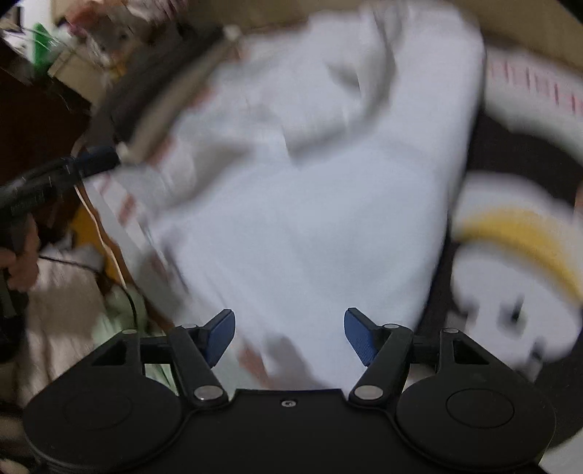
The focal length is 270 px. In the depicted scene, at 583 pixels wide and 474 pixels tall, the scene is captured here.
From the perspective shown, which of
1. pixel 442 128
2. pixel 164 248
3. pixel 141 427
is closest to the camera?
pixel 141 427

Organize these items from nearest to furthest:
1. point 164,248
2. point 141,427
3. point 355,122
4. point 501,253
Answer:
point 141,427
point 501,253
point 355,122
point 164,248

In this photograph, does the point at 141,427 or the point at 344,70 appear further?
the point at 344,70

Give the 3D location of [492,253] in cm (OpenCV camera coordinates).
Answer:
(14.9, 0.0, 15.5)

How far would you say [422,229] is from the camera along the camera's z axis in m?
0.175

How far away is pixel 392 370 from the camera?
6.5cm

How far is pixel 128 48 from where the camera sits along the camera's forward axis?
1.742ft

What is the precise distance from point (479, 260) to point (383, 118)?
5.96 inches

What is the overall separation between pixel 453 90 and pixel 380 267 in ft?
0.645

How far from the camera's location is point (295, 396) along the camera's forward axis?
58 millimetres

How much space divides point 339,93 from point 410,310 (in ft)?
0.773

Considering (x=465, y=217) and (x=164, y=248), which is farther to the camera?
(x=164, y=248)

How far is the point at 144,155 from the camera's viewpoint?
0.447 m

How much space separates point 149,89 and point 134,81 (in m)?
0.049

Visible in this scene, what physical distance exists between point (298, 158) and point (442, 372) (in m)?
0.233

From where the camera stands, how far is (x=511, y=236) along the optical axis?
15.0cm

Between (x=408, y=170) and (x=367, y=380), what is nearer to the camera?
(x=367, y=380)

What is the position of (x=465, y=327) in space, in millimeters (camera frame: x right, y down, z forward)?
(124, 51, 152)

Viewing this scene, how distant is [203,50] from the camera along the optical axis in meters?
0.428

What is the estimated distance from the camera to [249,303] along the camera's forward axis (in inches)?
9.24

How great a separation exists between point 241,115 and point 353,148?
203mm

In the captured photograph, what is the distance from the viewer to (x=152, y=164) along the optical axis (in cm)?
44.2

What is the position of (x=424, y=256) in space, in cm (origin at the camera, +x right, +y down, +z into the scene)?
(9.6, 0.2, 17.2)
